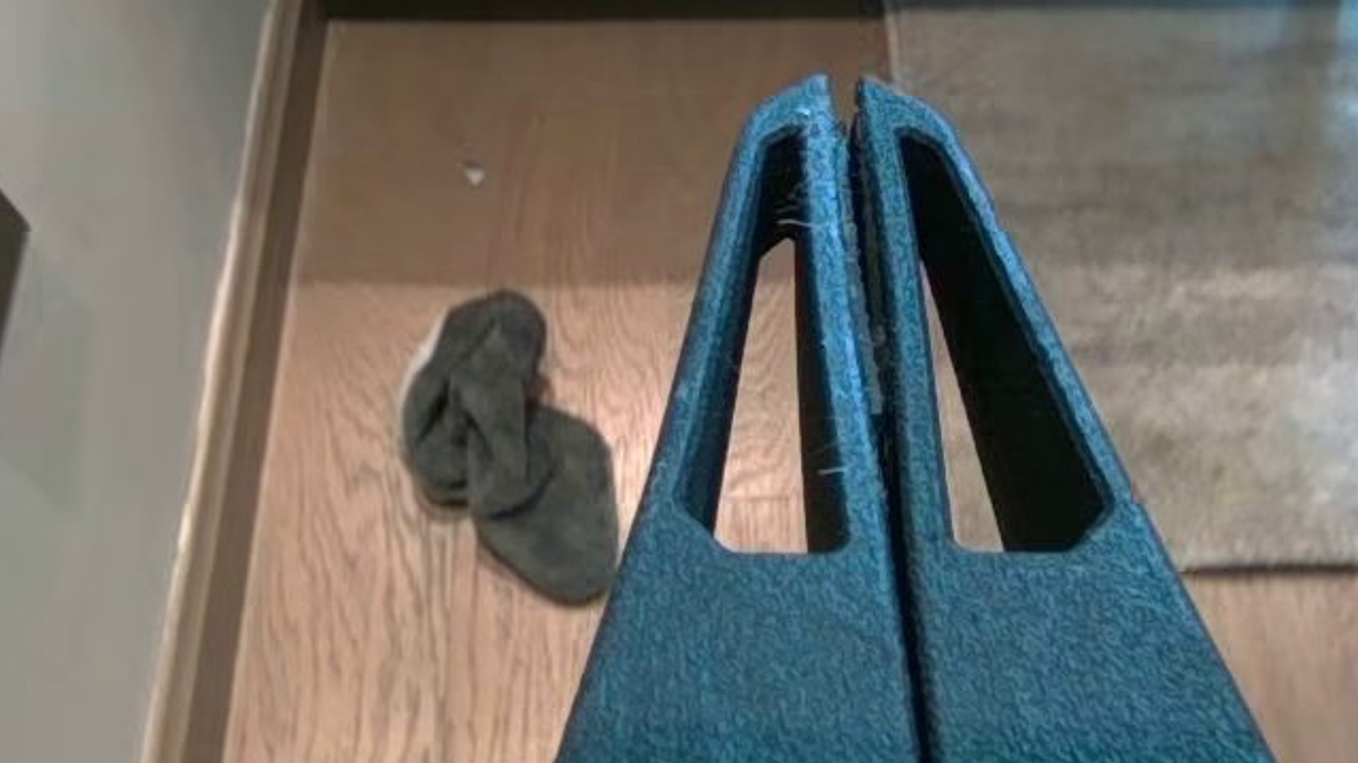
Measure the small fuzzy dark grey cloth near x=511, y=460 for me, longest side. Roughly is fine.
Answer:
About 173 mm
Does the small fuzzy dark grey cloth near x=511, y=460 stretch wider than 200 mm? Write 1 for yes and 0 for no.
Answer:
0
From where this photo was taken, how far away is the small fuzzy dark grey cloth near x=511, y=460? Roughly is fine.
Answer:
About 761 mm
